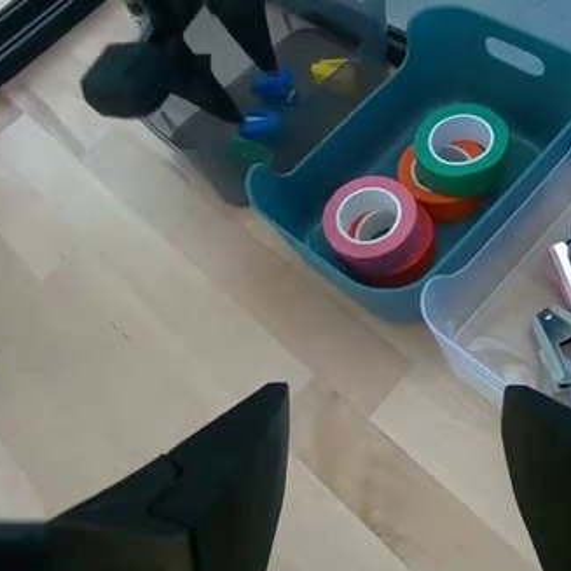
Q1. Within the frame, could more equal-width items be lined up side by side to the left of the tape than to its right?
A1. Yes

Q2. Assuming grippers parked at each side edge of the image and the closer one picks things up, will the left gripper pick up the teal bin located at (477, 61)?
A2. No

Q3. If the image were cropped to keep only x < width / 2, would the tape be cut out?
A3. Yes

